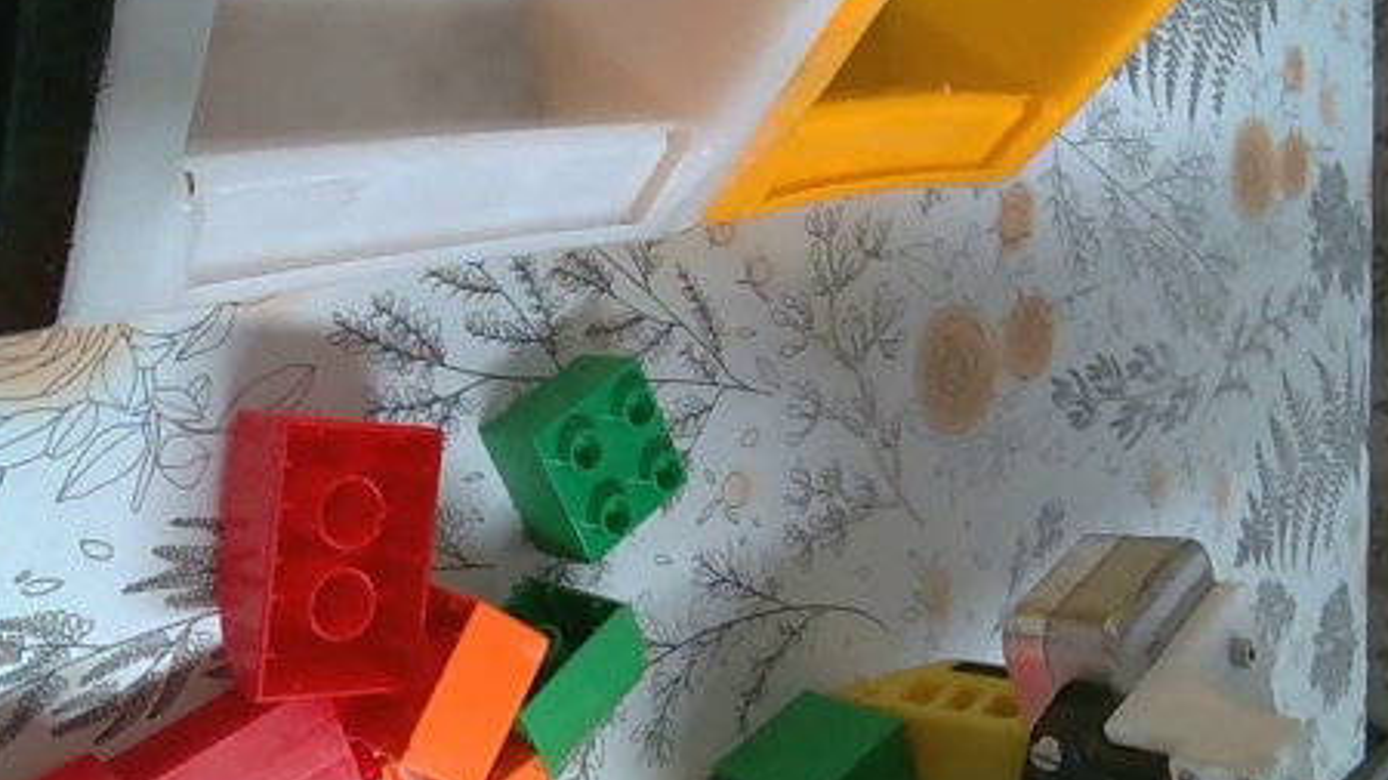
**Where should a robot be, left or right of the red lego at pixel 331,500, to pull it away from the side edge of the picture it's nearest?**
Right.

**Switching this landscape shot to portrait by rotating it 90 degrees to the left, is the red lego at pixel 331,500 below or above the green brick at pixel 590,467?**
Below.

